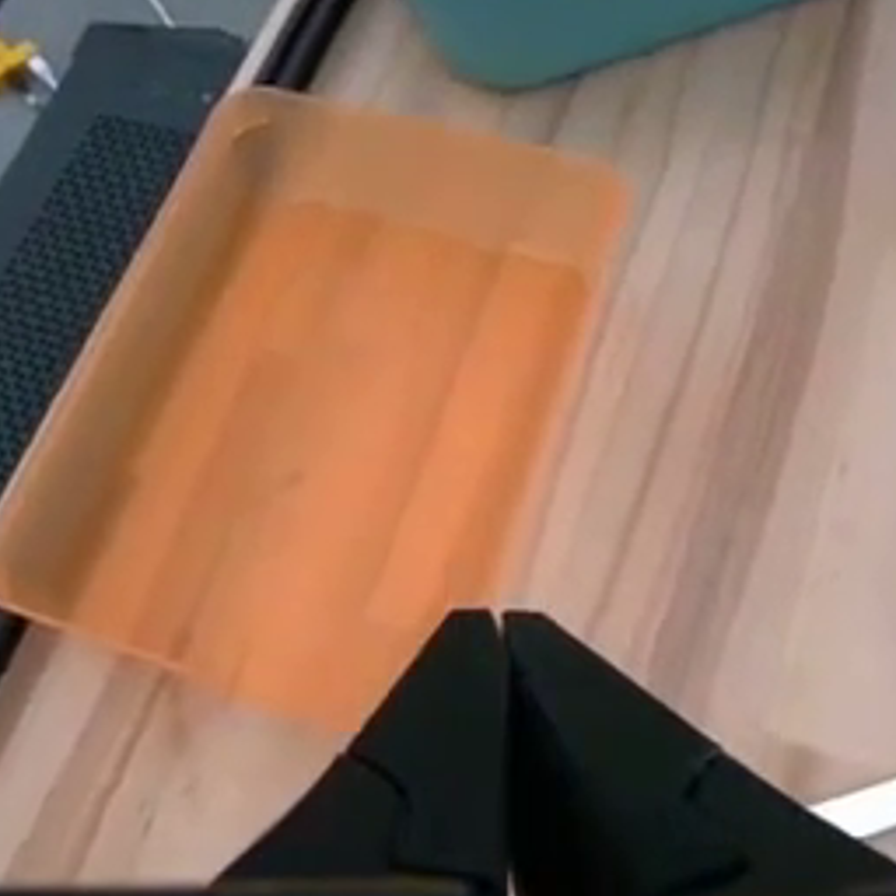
To keep the part of the orange tray at pixel (267, 498) in view, which half of the photo should you cover, the right or left?
Answer:
right
Starting from the centre of the picture, which direction leads away from the orange tray at pixel (267, 498), left or right?
Answer:
right
